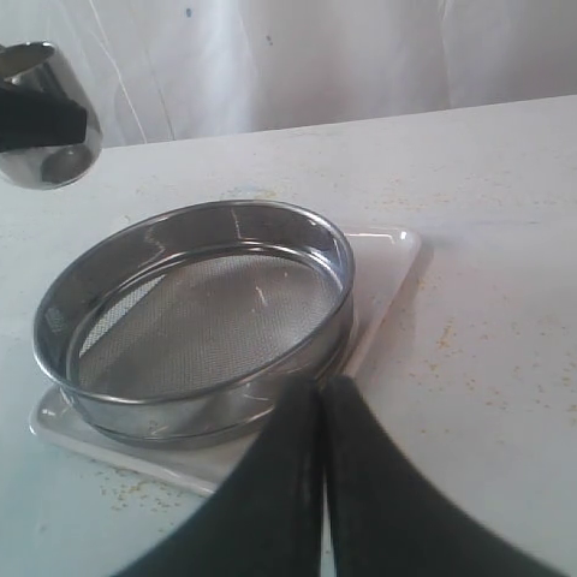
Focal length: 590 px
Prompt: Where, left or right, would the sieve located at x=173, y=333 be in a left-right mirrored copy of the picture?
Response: right

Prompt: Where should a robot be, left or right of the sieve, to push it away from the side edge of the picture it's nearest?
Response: left

